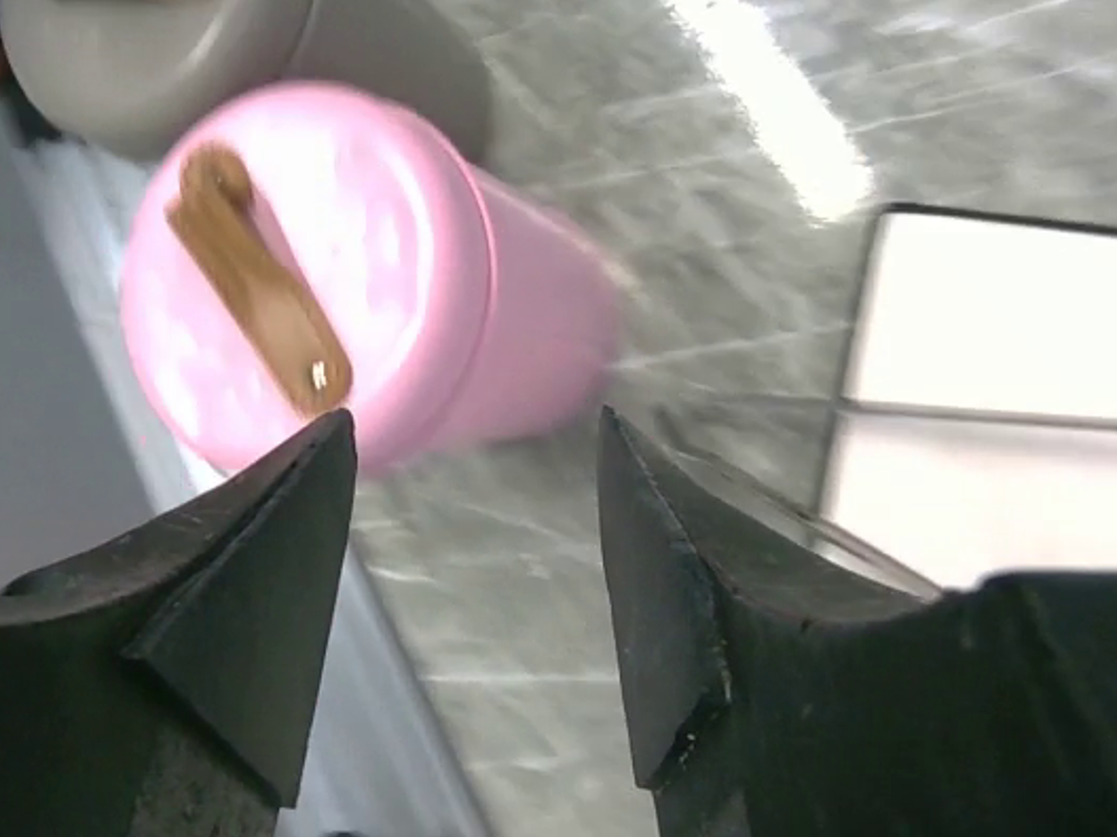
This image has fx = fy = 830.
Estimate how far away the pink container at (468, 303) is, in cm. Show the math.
True size: about 9.3 cm
Opposite edges: (364, 470), (375, 100)
Apparent size = sqrt((375 - 364)^2 + (470 - 100)^2) = 370 px
Depth = focal length * true size / apparent size = 830 * 9.3 / 370 = 20.9 cm
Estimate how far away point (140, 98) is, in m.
0.23
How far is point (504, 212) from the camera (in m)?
0.23
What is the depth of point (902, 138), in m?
0.31
